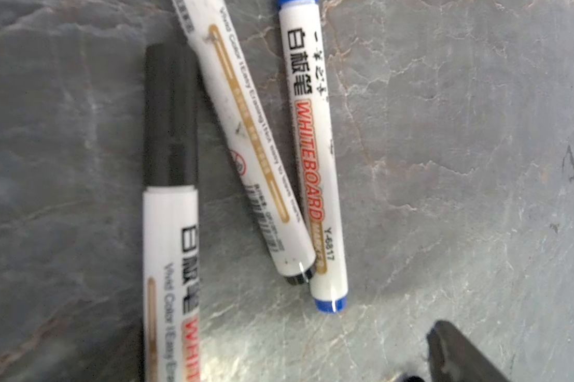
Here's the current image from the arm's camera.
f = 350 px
Query: Would someone who claims the black cap at pixel <168, 120> lies left of the image centre be mistaken?
(a) yes
(b) no
Result: b
Query: If the white pen at pixel <172, 353> must leave the photo by the nearest side, which way does it travel, left or right?
(a) left
(b) right
Result: a
